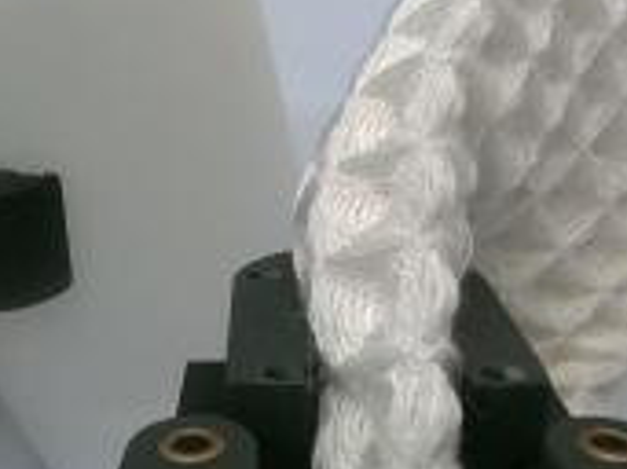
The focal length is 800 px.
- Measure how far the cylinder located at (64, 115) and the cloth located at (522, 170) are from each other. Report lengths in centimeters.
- 7.7 cm.
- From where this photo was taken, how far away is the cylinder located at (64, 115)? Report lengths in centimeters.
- 13.7 cm.
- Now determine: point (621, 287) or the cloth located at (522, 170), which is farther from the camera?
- Point (621, 287).
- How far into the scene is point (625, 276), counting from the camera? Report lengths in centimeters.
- 14.1 cm.
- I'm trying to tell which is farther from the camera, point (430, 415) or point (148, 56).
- Point (148, 56).
